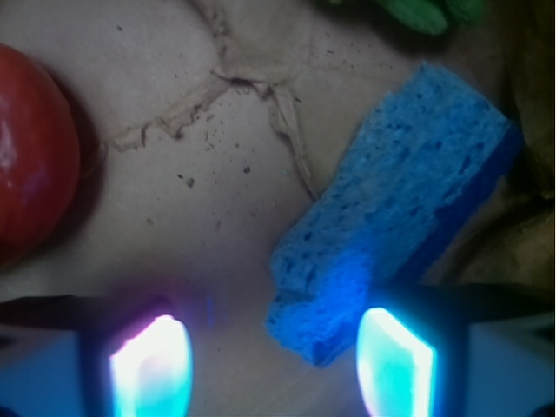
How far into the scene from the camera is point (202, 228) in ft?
0.28

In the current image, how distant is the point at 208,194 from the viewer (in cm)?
8.4

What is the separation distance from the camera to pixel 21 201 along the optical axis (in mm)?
61

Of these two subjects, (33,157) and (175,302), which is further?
(175,302)

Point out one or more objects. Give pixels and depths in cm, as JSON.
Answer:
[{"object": "blue sponge", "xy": [390, 208], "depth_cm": 7.6}]

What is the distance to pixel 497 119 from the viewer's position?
7.1 cm

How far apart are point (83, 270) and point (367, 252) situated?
8.4 cm

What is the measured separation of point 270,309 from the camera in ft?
0.29

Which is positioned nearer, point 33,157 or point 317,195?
point 33,157

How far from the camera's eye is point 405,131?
0.07 m

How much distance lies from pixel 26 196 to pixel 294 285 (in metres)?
0.07

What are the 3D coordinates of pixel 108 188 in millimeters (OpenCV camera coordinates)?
(-45, -7, 82)

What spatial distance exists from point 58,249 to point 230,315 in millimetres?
56

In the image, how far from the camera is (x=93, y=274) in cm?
8.5

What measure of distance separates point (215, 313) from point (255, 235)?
0.03 metres

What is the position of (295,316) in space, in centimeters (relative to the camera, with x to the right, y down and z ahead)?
(0.9, 3.1, 8.5)

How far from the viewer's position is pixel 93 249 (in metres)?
0.08
